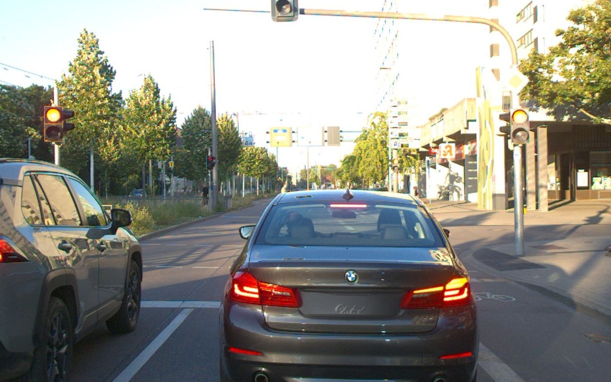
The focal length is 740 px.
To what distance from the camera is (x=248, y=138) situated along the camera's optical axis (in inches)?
2961

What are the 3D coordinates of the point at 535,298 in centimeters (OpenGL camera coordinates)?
(322, -143, -1031)

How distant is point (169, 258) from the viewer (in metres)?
15.5

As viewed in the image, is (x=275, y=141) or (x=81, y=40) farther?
(x=275, y=141)

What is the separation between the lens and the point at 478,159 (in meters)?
45.6

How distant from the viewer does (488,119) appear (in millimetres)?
42674

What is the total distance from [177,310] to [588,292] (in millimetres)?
5498

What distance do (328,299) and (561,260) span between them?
11.2 metres

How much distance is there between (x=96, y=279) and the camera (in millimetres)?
6098

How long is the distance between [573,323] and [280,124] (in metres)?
67.5

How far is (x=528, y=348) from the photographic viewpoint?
7078 millimetres

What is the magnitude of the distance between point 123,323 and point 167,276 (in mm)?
4955

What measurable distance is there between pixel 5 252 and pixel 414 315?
2.47 meters

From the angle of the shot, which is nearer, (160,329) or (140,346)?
(140,346)

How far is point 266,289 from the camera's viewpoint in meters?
4.56

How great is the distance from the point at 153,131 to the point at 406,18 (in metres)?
19.8

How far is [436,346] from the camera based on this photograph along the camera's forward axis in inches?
179

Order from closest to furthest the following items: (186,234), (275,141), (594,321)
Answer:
(594,321), (186,234), (275,141)

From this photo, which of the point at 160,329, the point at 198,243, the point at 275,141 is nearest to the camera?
the point at 160,329

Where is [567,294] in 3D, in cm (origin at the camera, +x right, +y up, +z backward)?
(357, -134, -1005)

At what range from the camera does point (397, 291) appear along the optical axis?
4512 millimetres

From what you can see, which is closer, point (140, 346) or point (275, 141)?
point (140, 346)

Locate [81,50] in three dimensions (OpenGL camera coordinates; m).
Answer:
(-8.00, 4.75, -26.28)
